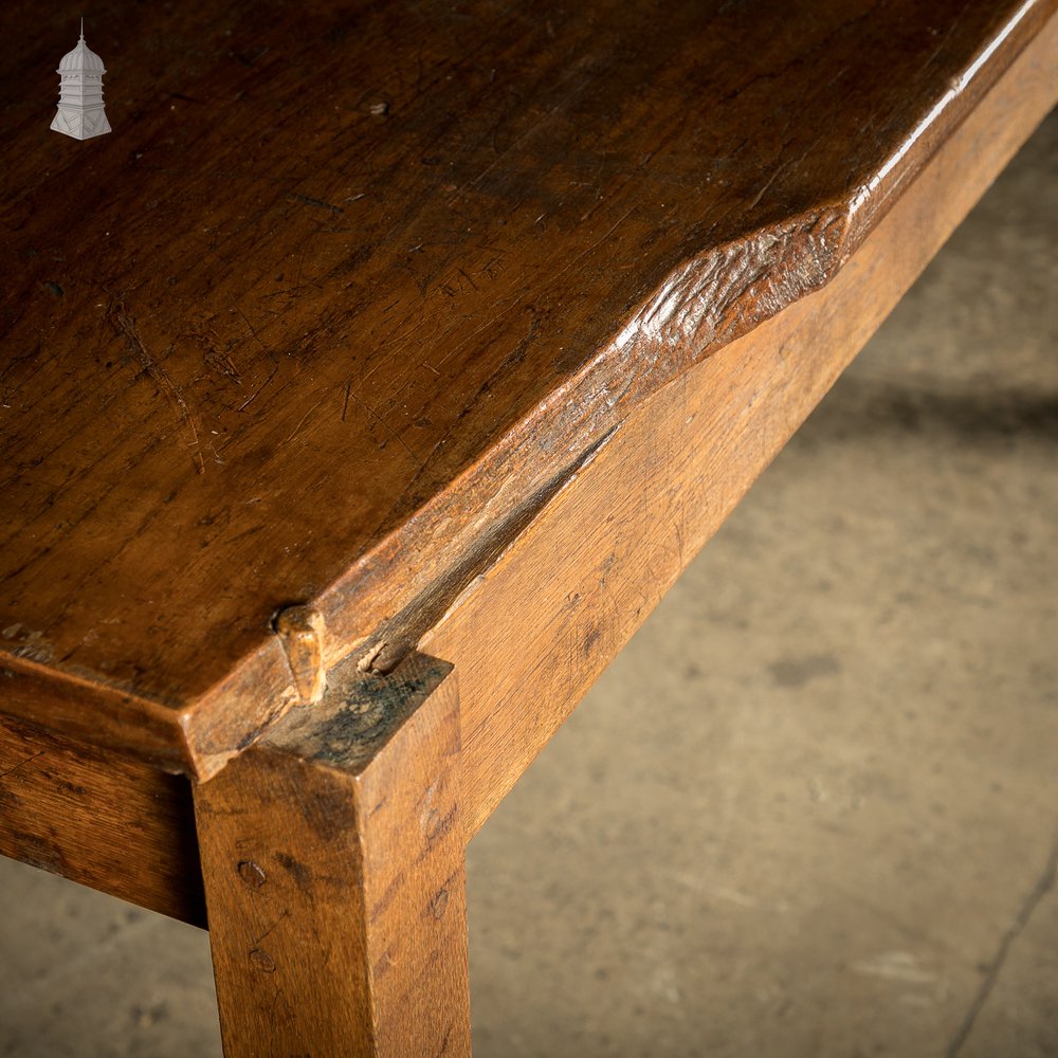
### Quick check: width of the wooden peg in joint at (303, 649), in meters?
0.013 m

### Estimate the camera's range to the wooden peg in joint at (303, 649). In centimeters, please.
76.5 cm

